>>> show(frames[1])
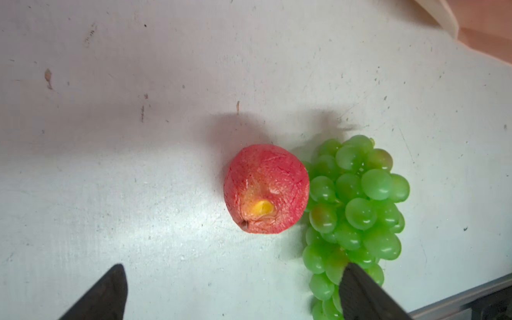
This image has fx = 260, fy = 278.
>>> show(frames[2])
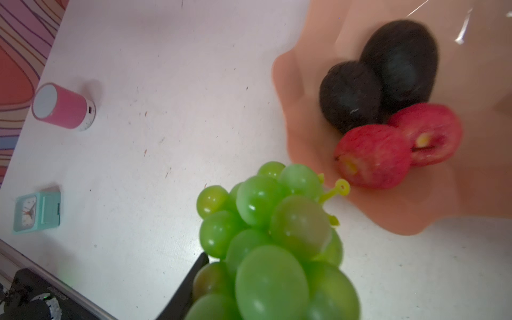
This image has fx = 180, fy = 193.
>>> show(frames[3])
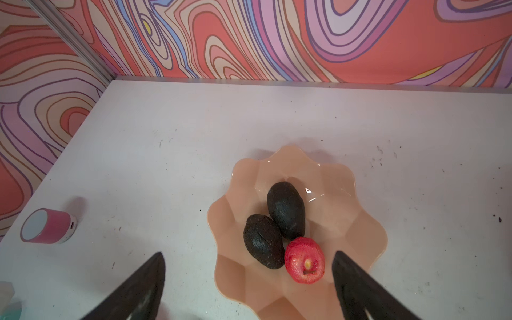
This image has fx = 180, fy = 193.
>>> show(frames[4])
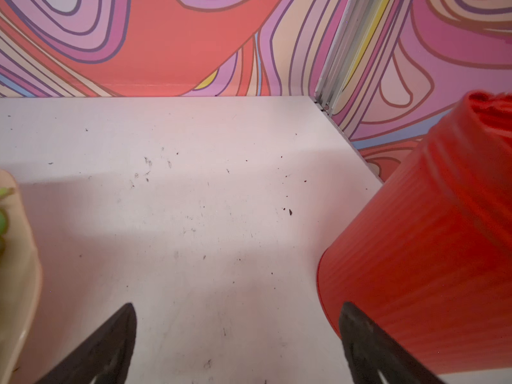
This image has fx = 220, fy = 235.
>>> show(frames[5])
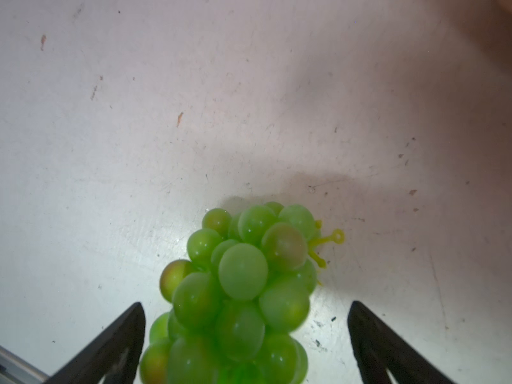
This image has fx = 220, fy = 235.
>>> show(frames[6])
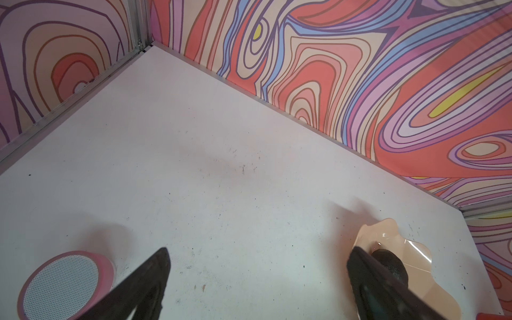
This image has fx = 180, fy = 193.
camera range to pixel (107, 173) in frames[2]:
31 centimeters
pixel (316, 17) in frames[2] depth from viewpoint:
20 centimeters
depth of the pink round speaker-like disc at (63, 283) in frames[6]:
18 centimeters
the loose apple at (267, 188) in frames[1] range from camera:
16 centimeters
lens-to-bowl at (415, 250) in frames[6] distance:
39 centimeters
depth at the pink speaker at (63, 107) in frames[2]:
29 centimeters
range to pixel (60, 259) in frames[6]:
18 centimeters
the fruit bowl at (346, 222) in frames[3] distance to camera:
28 centimeters
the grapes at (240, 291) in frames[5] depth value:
7 centimeters
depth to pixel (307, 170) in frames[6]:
45 centimeters
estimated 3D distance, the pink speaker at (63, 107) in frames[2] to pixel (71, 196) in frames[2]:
15 centimeters
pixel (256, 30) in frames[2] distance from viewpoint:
28 centimeters
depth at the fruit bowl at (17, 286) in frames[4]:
12 centimeters
